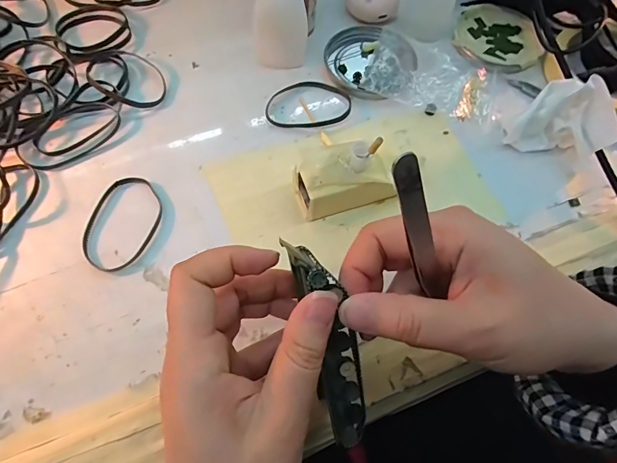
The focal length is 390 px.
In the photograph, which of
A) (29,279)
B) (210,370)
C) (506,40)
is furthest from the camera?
(506,40)

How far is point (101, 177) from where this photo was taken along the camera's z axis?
0.942ft

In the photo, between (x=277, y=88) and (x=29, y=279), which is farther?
(x=277, y=88)

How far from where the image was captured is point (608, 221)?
11.21 inches

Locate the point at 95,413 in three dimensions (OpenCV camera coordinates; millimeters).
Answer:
(-119, 102, 220)

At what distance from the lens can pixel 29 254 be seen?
0.262 meters

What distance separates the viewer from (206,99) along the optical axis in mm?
325

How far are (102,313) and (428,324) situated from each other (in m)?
0.198

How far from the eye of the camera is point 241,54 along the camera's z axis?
1.135 feet

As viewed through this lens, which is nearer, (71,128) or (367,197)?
(367,197)

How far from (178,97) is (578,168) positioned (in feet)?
1.059

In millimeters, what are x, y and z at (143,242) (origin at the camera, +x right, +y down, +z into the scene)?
(-112, 8, 269)

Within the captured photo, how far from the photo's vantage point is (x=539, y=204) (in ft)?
0.975

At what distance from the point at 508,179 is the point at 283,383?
242 mm

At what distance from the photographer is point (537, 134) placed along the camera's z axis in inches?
12.27

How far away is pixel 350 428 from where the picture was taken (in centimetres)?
19.1

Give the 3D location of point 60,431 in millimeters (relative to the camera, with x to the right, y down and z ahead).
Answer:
(-136, 110, 217)

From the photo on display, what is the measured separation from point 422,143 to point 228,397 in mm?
237

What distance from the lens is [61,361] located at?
0.768 ft

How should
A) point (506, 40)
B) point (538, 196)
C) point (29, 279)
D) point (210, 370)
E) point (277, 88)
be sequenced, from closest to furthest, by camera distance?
1. point (210, 370)
2. point (29, 279)
3. point (538, 196)
4. point (277, 88)
5. point (506, 40)

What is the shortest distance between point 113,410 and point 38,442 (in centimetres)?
4.0

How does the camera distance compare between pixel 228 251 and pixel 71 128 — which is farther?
pixel 71 128

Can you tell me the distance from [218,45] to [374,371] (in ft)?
0.982
